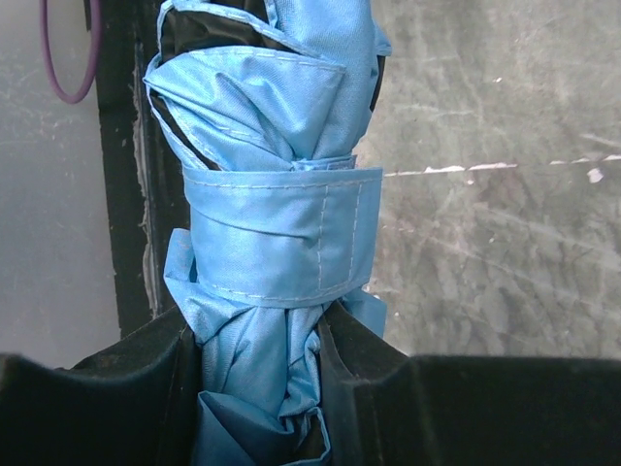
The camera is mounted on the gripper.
Estimate how far the fabric strap at [279, 238] lies from the surface at [545, 337] in the physical scene. Answer in cm. Digits only.
=> 22.0
Estimate how far the surface at [256, 445] lies from the surface at [139, 94] in the physical scene. Answer in cm. Digits only.
=> 34.3
Estimate how far the surface at [184, 396] lies from the surface at [233, 23] in the physical scene. Answer in cm. Digits only.
=> 7.7
Estimate how far the surface at [165, 191] lies from the surface at [593, 160] in the physical scene. Answer in cm. Digits only.
=> 30.4
Range to the fabric strap at [279, 238], in cm? Digits only.
=> 9.0
Which is closer to where the photo was taken from, the surface at [233, 23] or the surface at [165, 191]?
=> surface at [233, 23]
How far off is the surface at [593, 160] from whoever took this picture, in cm? Digits only.
=> 23.1
